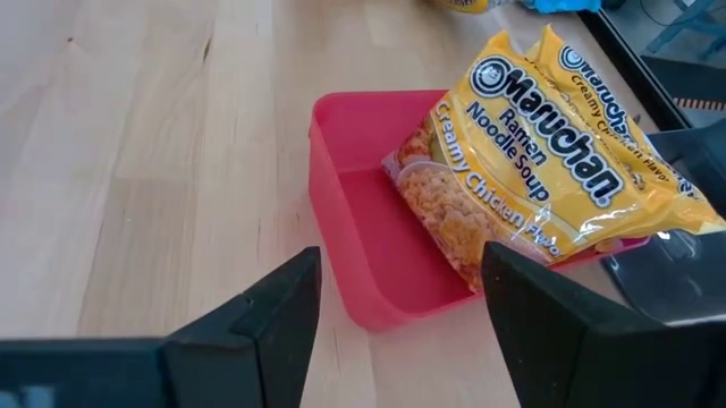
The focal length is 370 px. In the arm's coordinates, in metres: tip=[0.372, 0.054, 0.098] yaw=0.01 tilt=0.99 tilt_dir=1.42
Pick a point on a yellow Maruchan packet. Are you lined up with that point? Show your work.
Yellow Maruchan packet: at (507, 173)
Where the gripper would land if it went straight down: (334, 352)
Error right in the image ~ 0.079 m
Error up in the image ~ 0.081 m
Image right, in the arm's axes = (cos(yaw), sin(yaw)) = (cos(0.01), sin(0.01)) = (1.000, 0.010)
Image up, in the arm's axes = (-sin(yaw), cos(yaw)) = (-0.010, 1.000)
Move = error right * image right + error up * image up = 0.079 * (1.000, 0.010) + 0.081 * (-0.010, 1.000) = (0.078, 0.082) m
New position = tip + move = (0.372, 0.054) + (0.078, 0.082) = (0.450, 0.136) m
Length of the move = sqrt(0.078**2 + 0.082**2) = 0.113 m
Lined up (within 0.02 m)? 0.113 >= 0.02, so no
